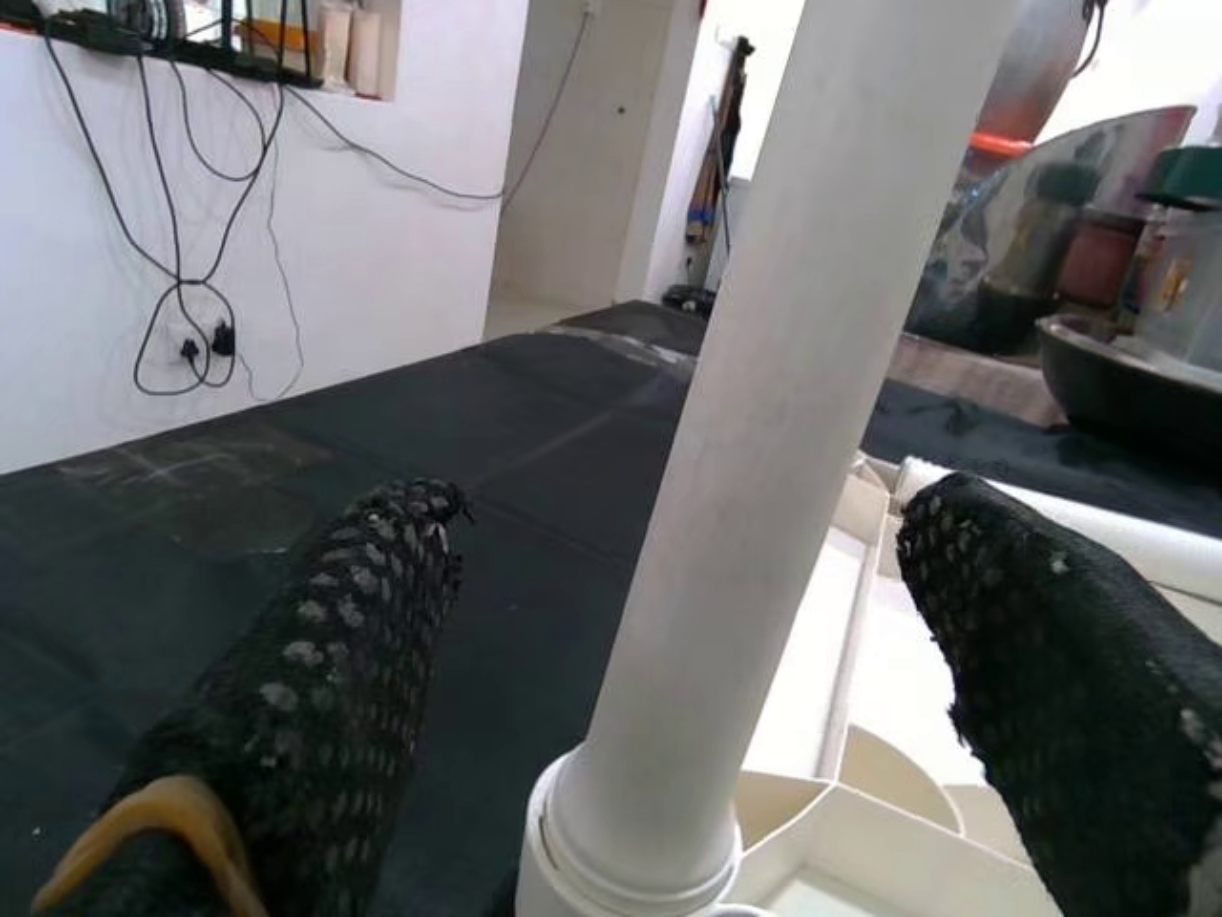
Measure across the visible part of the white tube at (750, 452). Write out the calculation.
True size: about 2.8 cm
Endpoints: (680, 430), (842, 482)
Size in the image = sqrt((842 - 680)^2 + (482 - 430)^2) = 170 px
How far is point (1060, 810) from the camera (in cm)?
7.0
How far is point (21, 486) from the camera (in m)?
0.307
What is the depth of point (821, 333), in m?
0.117
